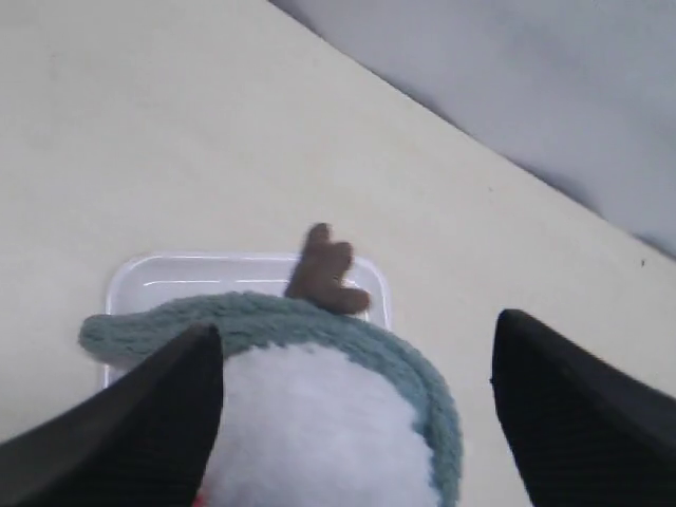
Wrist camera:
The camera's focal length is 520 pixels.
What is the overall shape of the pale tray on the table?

Rectangular with rounded corners

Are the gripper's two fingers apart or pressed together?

The two fingers are apart, with a gap between them.

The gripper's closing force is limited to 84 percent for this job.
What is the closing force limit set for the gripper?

The closing force limit is 84 percent.

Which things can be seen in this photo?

A white and grey-green plush toy with a brown antler-like piece, a pale tray, a light tabletop and two dark gripper fingers are in view.

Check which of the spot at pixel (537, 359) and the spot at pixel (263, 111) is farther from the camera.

The spot at pixel (263, 111).

